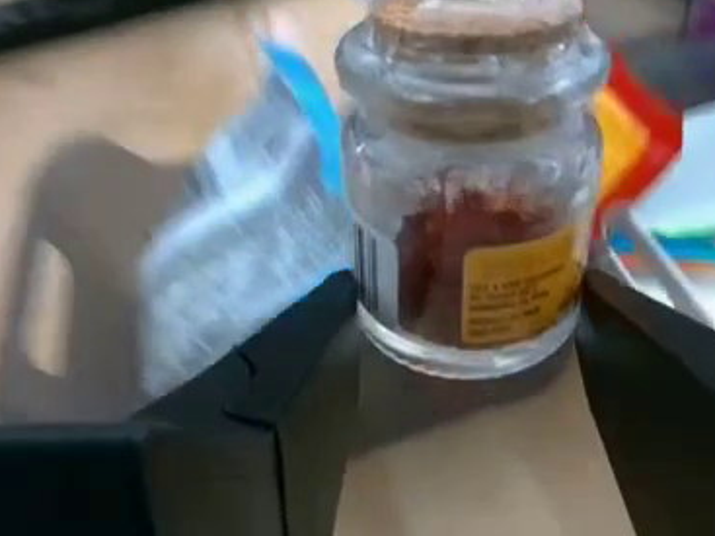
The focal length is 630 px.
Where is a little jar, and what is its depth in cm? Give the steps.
Location: (464, 166)
Edge pixels: (345, 172), (599, 172)
Size in the image = 599 − 345 = 254 px
Physical size ≈ 3.3 cm
Distance = focal length × physical size / size in the image = 630 × 3.3 / 254 = 8.2 cm
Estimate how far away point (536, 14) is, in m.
0.074
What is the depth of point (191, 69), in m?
0.450
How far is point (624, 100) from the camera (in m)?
0.170
